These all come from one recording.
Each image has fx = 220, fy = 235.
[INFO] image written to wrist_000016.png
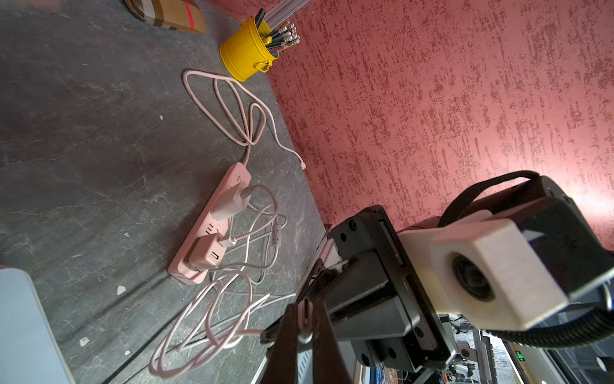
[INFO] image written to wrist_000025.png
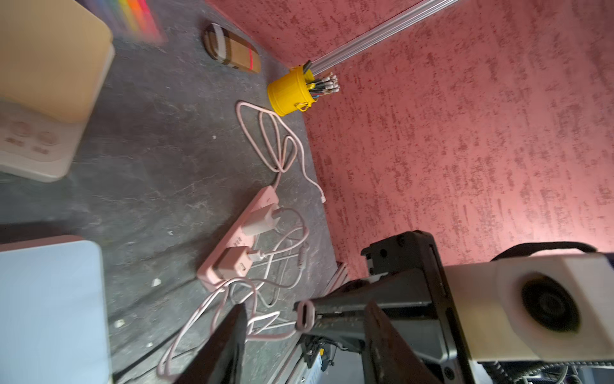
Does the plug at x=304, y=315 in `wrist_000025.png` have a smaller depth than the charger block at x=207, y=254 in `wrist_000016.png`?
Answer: Yes.
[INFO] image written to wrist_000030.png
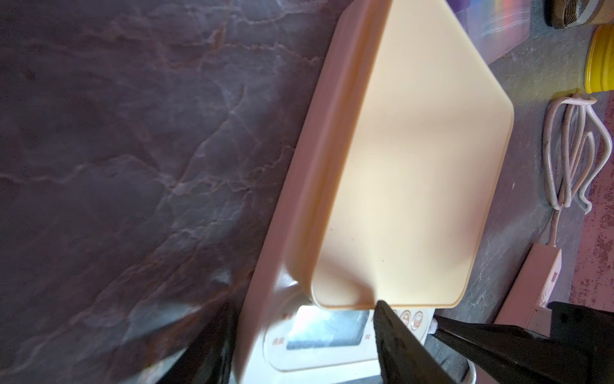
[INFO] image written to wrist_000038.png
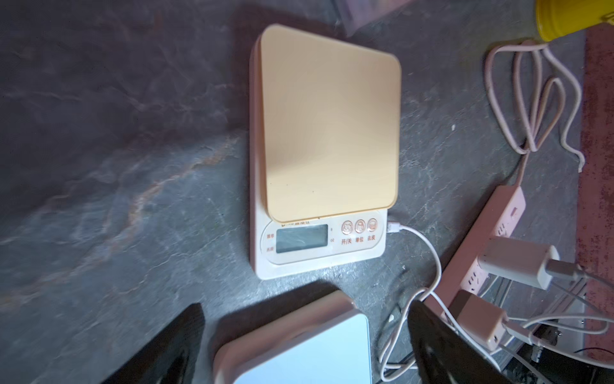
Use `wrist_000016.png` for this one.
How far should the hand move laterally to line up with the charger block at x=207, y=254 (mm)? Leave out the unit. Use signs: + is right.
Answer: -123
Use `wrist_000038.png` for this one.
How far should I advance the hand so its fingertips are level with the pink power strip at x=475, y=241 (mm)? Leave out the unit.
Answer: 172
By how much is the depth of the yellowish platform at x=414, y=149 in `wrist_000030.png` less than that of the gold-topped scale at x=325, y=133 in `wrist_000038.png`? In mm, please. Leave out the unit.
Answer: 66
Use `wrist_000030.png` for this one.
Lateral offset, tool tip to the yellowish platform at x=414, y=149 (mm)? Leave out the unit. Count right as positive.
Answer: 49
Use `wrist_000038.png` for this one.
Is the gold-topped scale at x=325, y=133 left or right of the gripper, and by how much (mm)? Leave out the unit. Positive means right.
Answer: 16
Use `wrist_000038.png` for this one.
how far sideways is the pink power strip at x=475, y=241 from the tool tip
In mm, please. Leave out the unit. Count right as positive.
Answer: 235
